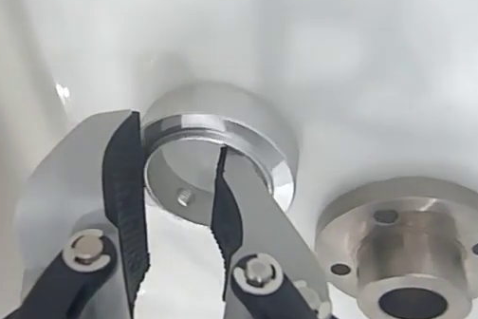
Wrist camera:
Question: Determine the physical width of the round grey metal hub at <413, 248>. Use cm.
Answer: Close to 4.2 cm.

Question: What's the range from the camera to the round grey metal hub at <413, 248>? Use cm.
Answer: It's 12.4 cm away.

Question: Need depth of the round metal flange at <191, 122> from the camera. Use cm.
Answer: 12.3 cm from the camera.

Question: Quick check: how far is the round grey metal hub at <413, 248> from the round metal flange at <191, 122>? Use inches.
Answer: ~2.8 in

